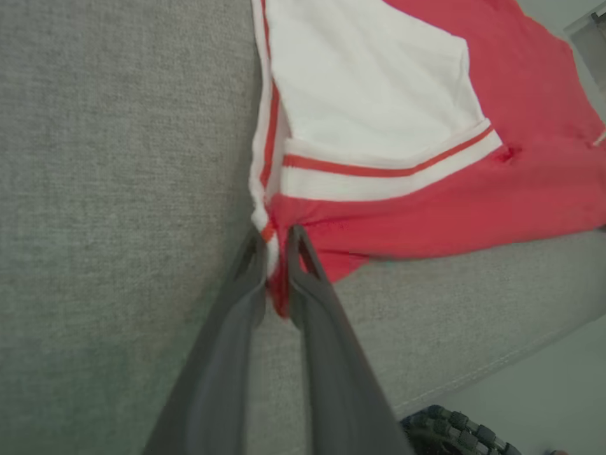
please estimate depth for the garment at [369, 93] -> approximately 15.2 centimetres
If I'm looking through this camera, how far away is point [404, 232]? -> approximately 15.7 centimetres
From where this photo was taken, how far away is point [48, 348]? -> approximately 7.8 centimetres
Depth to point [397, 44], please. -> approximately 16.9 centimetres
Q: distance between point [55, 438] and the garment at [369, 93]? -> approximately 17.6 centimetres
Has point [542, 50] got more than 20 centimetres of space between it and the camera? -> yes
